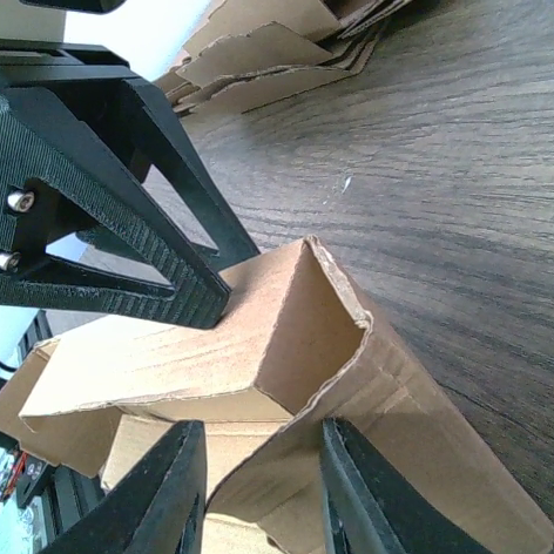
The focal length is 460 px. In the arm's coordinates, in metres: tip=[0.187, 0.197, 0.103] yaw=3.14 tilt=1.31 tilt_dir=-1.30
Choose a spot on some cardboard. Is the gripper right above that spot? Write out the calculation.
Cardboard: pixel (302, 351)
Where the gripper would land: (265, 448)
Offset right in the image ≈ 0.003 m
Offset up in the image ≈ 0.028 m
Image right, in the arm's axes = (cos(yaw), sin(yaw)) = (cos(3.14), sin(3.14)) = (-1.000, 0.002)
Image up, in the arm's axes = (-sin(yaw), cos(yaw)) = (-0.002, -1.000)
Move = offset right × image right + offset up × image up = 0.003 × (-1.000, 0.002) + 0.028 × (-0.002, -1.000) = (-0.003, -0.028) m
Goal = tip + move = (0.187, 0.197) + (-0.003, -0.028) = (0.184, 0.169) m
Distance to move = √((-0.003)² + (-0.028)²) = 0.028 m
Lined up (within 0.02 m)? 0.028 ≥ 0.02, so no
